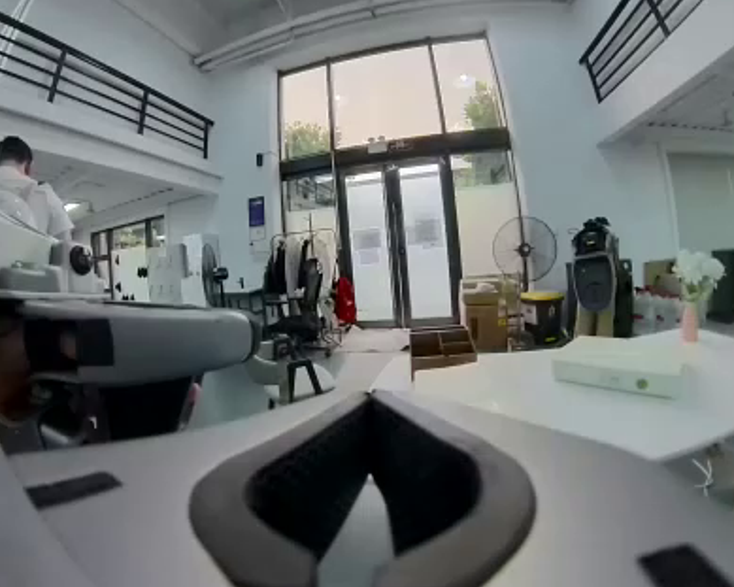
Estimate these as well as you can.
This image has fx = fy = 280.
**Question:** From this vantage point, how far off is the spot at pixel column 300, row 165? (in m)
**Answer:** 3.989 m

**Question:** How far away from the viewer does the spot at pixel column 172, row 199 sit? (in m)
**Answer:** 4.305 m

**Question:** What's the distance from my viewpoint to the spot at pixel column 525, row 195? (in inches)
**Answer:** 126.7 in

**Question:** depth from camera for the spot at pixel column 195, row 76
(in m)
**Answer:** 3.500 m

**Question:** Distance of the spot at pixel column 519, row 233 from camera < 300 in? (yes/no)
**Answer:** yes

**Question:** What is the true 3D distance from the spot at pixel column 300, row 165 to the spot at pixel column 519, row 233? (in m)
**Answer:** 3.300 m

